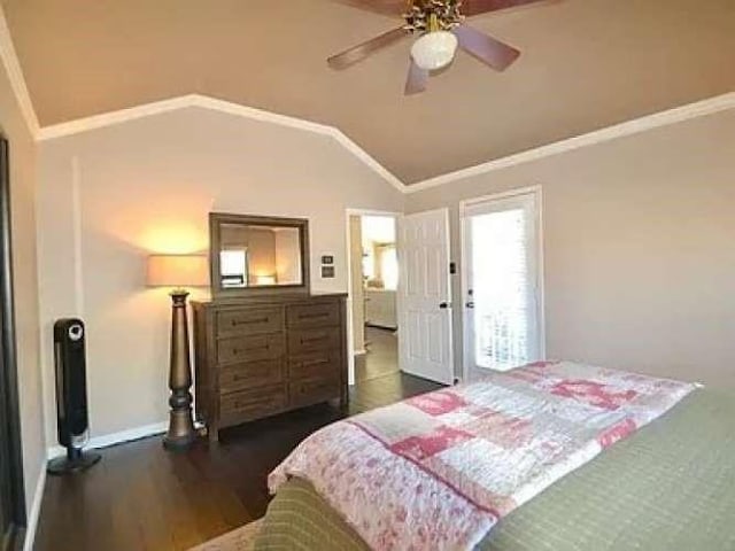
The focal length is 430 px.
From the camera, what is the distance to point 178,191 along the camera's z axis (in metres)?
3.72

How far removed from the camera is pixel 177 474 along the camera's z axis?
284 centimetres

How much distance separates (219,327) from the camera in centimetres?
342

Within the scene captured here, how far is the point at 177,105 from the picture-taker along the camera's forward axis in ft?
12.0

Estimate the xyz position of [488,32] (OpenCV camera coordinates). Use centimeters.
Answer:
(74, -148, 260)

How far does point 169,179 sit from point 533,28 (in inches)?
118

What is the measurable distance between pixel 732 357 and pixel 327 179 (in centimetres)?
379

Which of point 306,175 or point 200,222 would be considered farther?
point 306,175

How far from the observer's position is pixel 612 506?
3.46 ft

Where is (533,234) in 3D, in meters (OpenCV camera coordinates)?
(1.57, -0.39, 4.03)

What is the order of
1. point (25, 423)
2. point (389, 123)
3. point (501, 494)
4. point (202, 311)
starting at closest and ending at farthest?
point (501, 494) < point (25, 423) < point (202, 311) < point (389, 123)

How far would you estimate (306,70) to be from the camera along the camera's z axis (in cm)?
329

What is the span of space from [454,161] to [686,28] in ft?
7.59

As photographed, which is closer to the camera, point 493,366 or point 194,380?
point 194,380

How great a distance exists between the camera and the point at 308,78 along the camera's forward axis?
344cm

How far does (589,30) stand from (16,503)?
3.89 m

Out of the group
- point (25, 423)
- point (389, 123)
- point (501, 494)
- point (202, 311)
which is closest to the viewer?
point (501, 494)

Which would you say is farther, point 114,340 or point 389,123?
point 389,123

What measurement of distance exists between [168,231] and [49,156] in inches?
37.7

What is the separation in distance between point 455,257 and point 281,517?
3.71 metres

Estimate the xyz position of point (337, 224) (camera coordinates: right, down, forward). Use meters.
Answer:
(-0.34, -0.57, 4.78)

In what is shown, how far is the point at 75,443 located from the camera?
9.93ft

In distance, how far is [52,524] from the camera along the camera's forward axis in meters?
2.29
